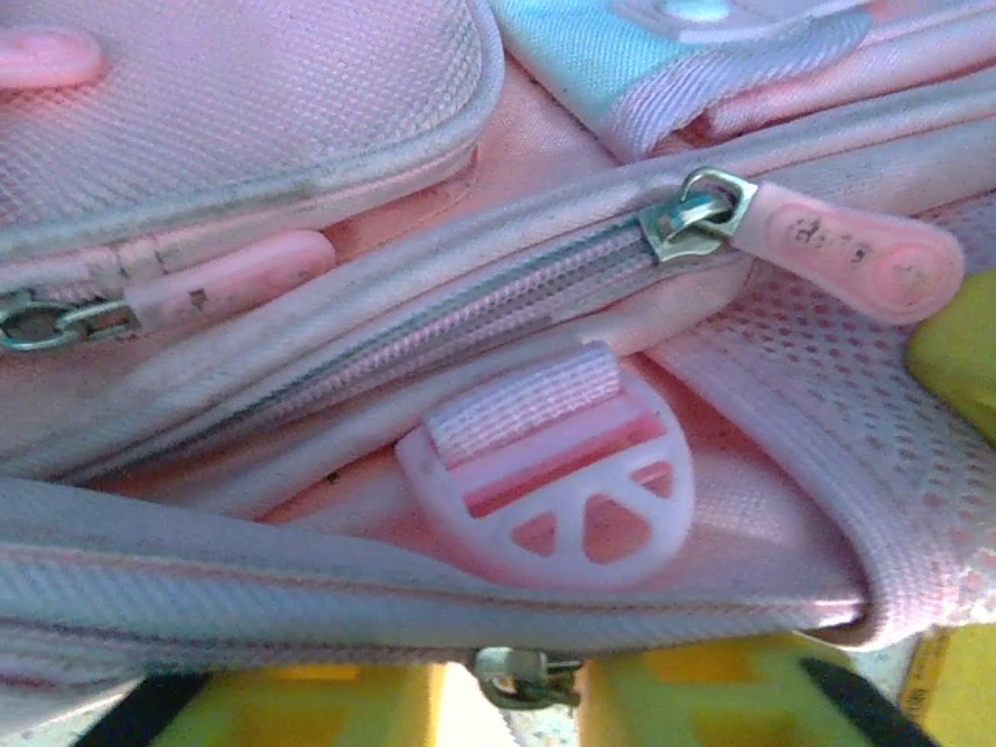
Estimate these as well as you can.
- From this photo, how wide is the strap buckle in inches? Format: JSON
- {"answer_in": 1.3}
- Between the zipper track seen at x=467, y=319 and the strap buckle seen at x=553, y=483, what's the distance in inches? Format: JSON
- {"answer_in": 1.0}
